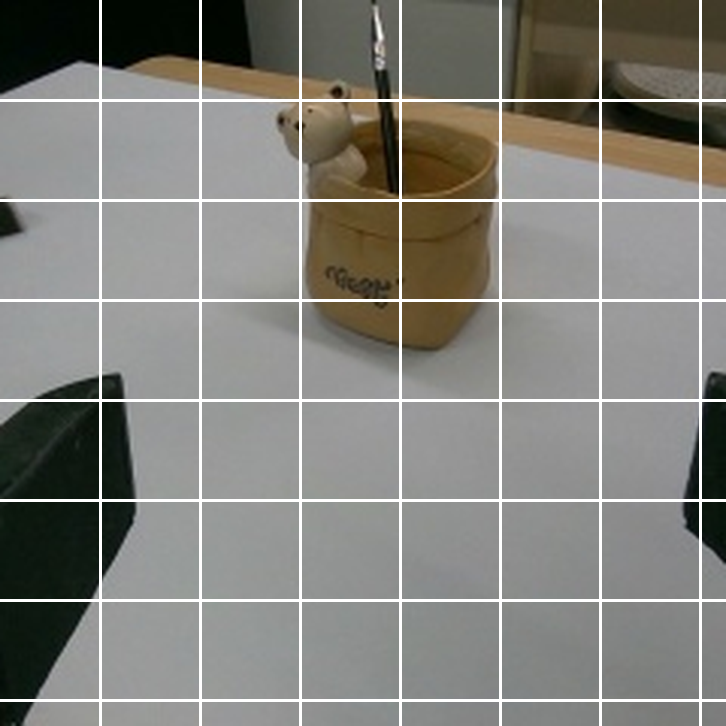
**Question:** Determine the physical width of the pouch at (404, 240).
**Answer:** 2.9 inches

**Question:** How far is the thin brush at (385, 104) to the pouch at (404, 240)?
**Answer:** 2.9 inches

